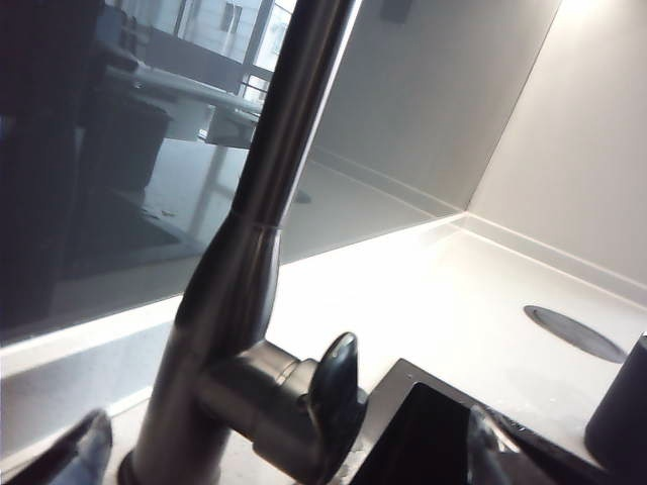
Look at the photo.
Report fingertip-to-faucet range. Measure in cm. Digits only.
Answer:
10.5
